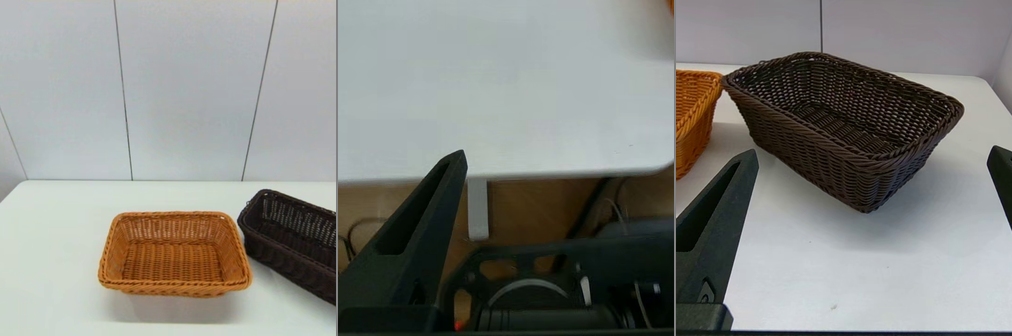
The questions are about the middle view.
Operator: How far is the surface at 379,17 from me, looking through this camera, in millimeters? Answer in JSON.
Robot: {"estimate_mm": 353}
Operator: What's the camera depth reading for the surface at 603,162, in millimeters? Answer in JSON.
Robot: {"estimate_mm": 303}
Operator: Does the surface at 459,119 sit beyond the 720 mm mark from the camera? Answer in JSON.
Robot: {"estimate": false}
